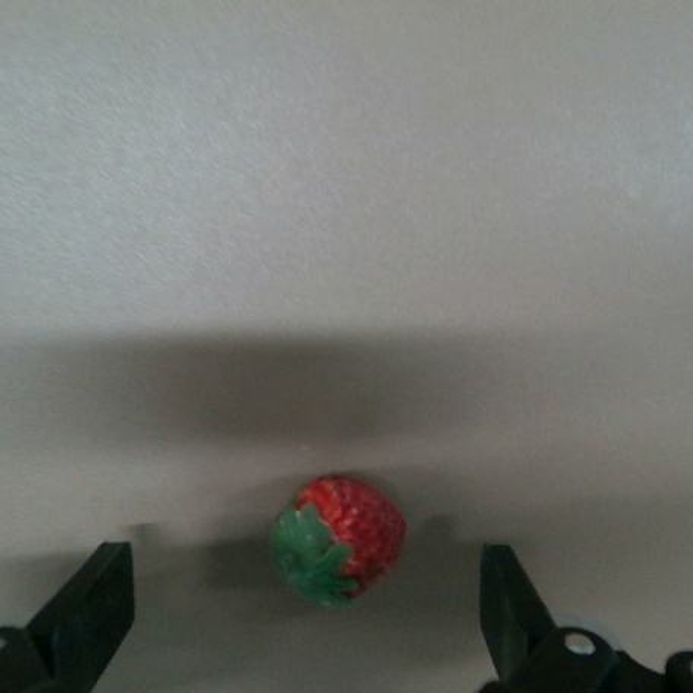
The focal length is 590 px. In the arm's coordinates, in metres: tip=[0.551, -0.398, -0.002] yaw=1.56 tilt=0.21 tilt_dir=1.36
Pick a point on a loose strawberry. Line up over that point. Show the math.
Loose strawberry: at (341, 538)
Spot straight below the gripper: (308, 557)
Error right in the picture ≈ 0.006 m
Error up in the picture ≈ 0.013 m
Picture right, in the arm's axes = (cos(yaw), sin(yaw)) = (cos(1.56), sin(1.56)) = (0.011, 1.000)
Picture up, in the arm's axes = (-sin(yaw), cos(yaw)) = (-1.000, 0.011)
Move = error right × picture right + error up × picture up = 0.006 × (0.011, 1.000) + 0.013 × (-1.000, 0.011) = (-0.013, 0.006) m
Target = tip + move = (0.551, -0.398) + (-0.013, 0.006) = (0.538, -0.392) m
Length of the move = √((-0.013)² + 0.006²) = 0.014 m
Lined up before the move (within 0.02 m)? 0.014 < 0.02, so yes
